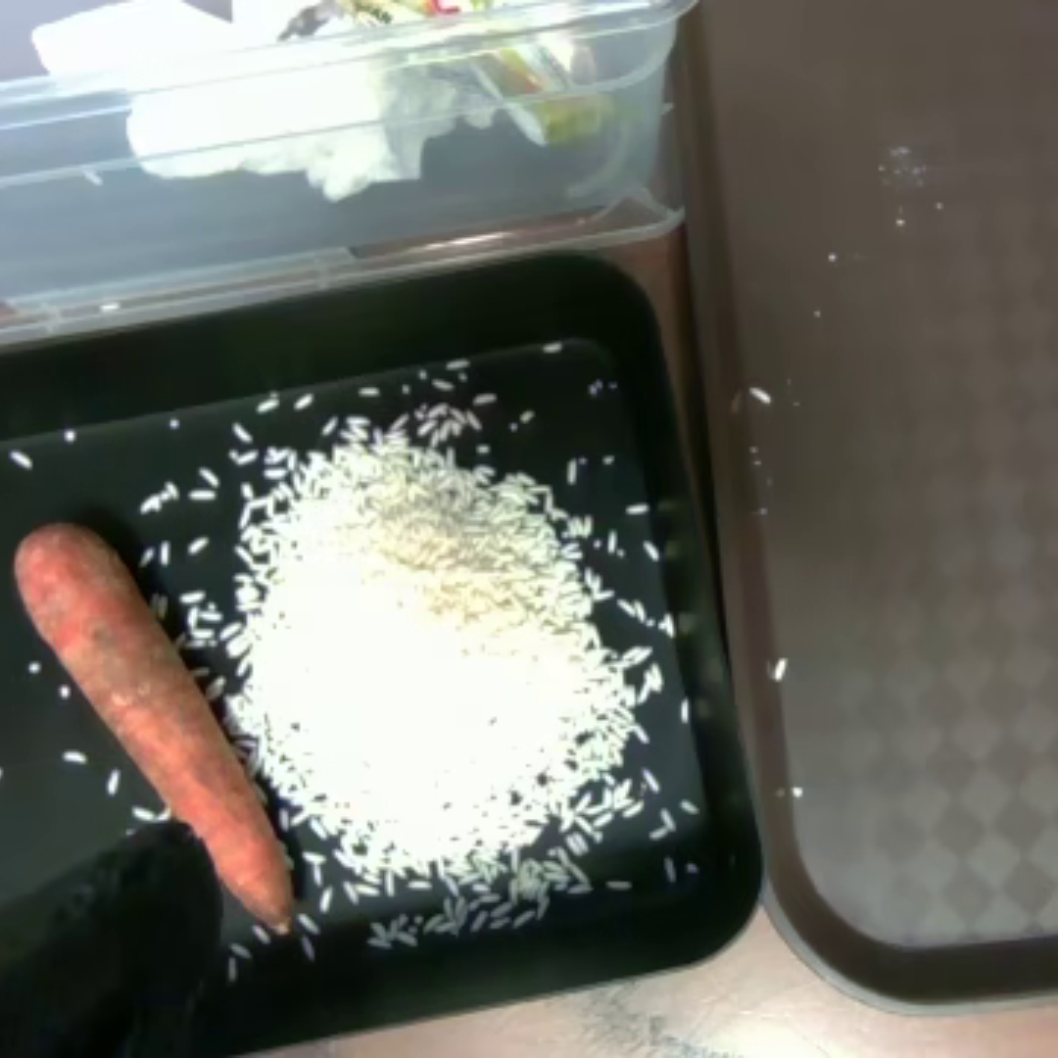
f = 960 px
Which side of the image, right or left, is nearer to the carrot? Left
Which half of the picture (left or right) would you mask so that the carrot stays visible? Right
